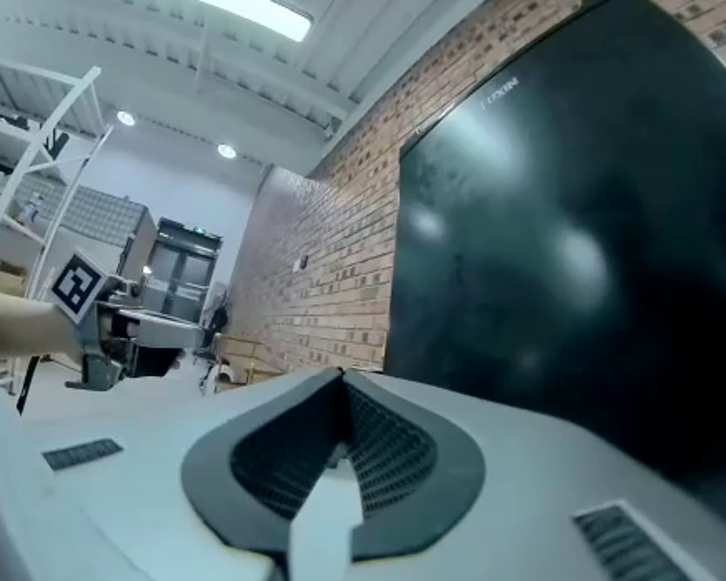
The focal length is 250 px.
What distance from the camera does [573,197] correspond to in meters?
0.148

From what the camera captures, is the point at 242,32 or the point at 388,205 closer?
the point at 388,205

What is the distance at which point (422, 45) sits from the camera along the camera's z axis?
3.501 ft

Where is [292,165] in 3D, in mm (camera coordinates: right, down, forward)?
(-723, -1261, 2286)

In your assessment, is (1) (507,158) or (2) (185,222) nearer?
(1) (507,158)

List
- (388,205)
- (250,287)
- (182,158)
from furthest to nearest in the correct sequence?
(182,158), (250,287), (388,205)

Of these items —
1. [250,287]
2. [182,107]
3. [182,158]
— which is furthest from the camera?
[182,158]

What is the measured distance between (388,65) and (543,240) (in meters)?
2.139

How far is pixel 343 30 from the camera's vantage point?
3.990 feet

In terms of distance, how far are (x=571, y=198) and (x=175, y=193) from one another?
19.759 ft

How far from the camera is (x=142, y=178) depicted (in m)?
3.752

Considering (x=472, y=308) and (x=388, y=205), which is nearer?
(x=472, y=308)

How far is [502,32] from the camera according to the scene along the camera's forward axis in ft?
2.018

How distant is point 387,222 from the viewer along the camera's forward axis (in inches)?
41.15

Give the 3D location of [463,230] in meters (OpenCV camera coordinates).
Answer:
(0.102, -0.058, 0.239)

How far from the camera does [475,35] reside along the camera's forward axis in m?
0.733

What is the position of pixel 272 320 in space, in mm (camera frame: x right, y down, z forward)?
(-772, 270, 2092)

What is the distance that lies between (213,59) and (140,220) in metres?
1.720

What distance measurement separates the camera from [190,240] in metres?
4.999

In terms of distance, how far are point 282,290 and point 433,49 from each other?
2022 millimetres

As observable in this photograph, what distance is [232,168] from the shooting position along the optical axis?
4.718 metres

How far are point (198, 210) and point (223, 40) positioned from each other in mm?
4063

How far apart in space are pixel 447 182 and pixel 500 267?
0.132 m
